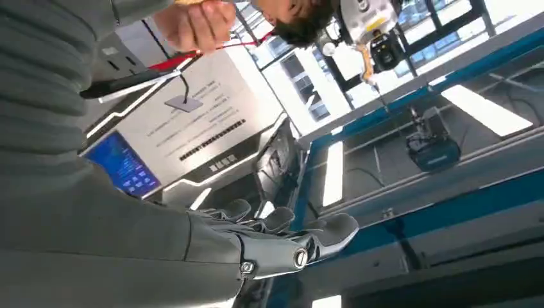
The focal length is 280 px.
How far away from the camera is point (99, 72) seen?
0.944 m

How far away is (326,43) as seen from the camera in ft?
5.730

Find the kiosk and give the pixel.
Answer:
(187,128)

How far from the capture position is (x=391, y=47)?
1.791 m
